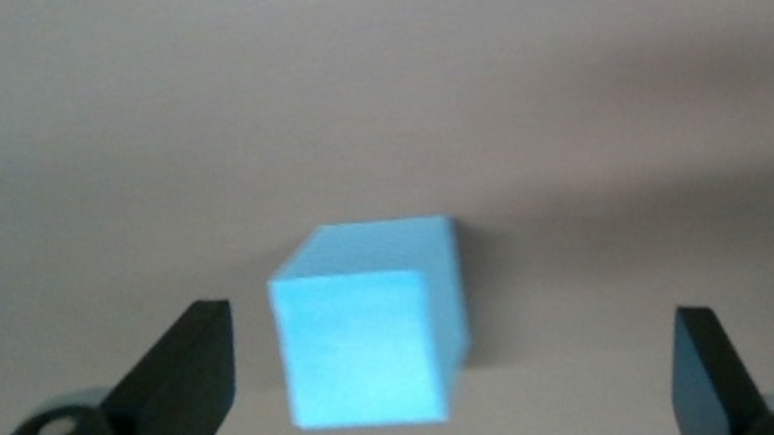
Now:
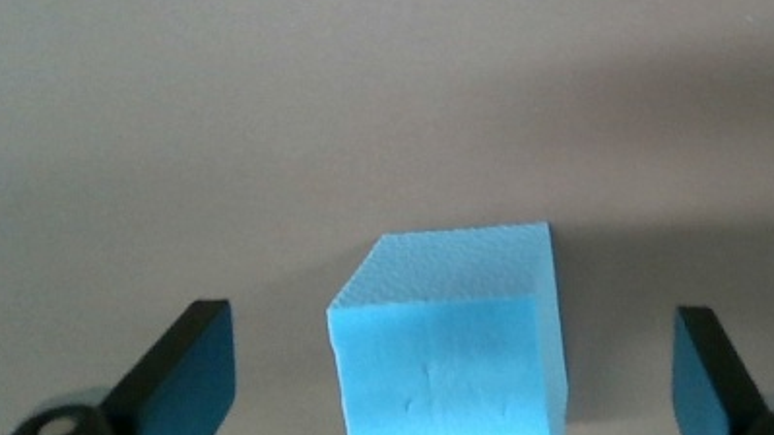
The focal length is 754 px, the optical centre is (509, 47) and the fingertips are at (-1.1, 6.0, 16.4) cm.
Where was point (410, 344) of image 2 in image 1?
[330, 305]
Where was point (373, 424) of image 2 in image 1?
[309, 365]
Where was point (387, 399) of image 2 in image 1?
[319, 346]
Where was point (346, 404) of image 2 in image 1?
[287, 353]
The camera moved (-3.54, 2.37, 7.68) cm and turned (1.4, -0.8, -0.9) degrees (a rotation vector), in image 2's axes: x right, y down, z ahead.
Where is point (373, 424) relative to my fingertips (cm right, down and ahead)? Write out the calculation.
Same point in image 1: (309, 365)
Lens distortion: small
With the camera's turn undone = (309, 365) rotated by (-1.4, 0.8, 0.9) degrees = (313, 383)
Disparity in x = 313 - 373 = -60 px
Pixels from centre = 313 - 509 = -196 px
Depth = (focal length * move right - pixels from centre * move ahead) / disparity = (754 * (-3.54) - (-196) * 7.68) / (-60) = (-2669.16 - (-1505.28)) / (-60) = -1163.88 / (-60) = 19.4 cm
Right of the camera = (x - centre x) * depth / focal length = (373 - 509) * 19.4 / 754 = -3.5 cm
Down from the camera = (y - centre y) * depth / focal length = (424 - 47) * 19.4 / 754 = 9.7 cm
From the fingertips = (right, down, depth) - fingertips = (-3.5, 9.7, 19.4) - (-1.1, 6.0, 16.4) = (-2.4, 3.7, 3.0) cm
Between the fingers? no
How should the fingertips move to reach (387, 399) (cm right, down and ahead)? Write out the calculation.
Same point in image 1: (319, 346)
Lens distortion: small
With the camera's turn undone = (319, 346) rotated by (-1.4, 0.8, 0.9) degrees = (323, 363)
Disparity in x = 323 - 387 = -64 px
Pixels from centre = 323 - 509 = -186 px
Depth = (focal length * move right - pixels from centre * move ahead) / disparity = (754 * (-3.54) - (-186) * 7.68) / (-64) = (-2669.16 - (-1428.48)) / (-64) = -1240.68 / (-64) = 19.4 cm
Right of the camera = (x - centre x) * depth / focal length = (387 - 509) * 19.4 / 754 = -3.1 cm
Down from the camera = (y - centre y) * depth / focal length = (399 - 47) * 19.4 / 754 = 9.1 cm
From the fingertips = (right, down, depth) - fingertips = (-3.1, 9.1, 19.4) - (-1.1, 6.0, 16.4) = (-2.0, 3.1, 3.0) cm
Between the fingers? no
